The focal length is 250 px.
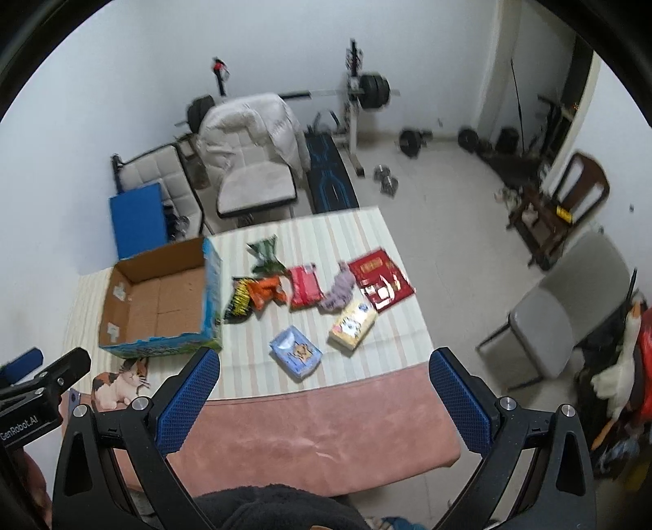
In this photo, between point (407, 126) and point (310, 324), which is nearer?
point (310, 324)

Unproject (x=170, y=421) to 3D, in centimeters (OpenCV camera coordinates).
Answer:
(-5.7, 5.3, 6.8)

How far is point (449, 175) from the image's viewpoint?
1.919m

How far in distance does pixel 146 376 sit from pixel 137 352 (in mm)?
65

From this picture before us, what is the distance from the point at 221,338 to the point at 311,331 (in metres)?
0.208

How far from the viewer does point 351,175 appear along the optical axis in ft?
6.224

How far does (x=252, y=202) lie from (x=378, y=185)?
106.2cm

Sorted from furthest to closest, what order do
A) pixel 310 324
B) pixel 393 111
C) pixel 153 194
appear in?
pixel 393 111, pixel 153 194, pixel 310 324

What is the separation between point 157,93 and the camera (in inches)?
46.58

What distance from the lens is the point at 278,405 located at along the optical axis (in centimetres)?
46.0

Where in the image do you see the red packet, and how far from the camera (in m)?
(306, 288), 0.573 m

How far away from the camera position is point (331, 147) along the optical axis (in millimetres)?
1777

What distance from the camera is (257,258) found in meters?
0.647

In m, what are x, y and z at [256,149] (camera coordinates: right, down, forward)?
(-0.390, -0.719, 1.245)

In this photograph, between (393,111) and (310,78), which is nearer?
(310,78)

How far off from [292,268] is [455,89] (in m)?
2.516

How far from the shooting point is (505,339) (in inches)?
45.84

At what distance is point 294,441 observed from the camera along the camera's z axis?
421 mm

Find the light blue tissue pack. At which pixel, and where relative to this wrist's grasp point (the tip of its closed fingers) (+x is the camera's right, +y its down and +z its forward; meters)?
(296, 352), offset (-0.062, 0.122, 0.375)
